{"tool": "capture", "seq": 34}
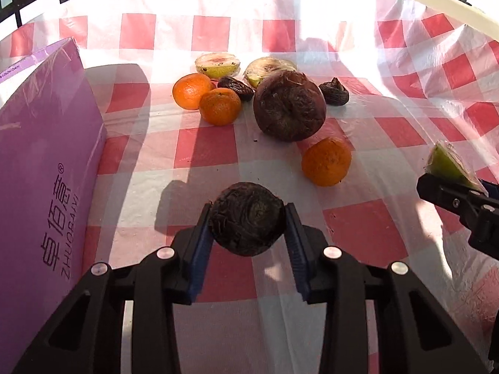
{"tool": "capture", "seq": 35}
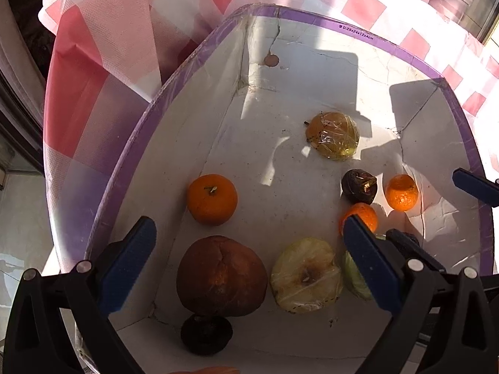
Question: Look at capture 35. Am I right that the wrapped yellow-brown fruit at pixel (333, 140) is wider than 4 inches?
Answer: no

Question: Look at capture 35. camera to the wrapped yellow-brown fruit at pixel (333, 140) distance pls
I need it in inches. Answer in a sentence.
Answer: I'd say 9.1 inches.

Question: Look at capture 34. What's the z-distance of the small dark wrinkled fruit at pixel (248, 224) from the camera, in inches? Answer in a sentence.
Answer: The small dark wrinkled fruit at pixel (248, 224) sits about 4.0 inches away.

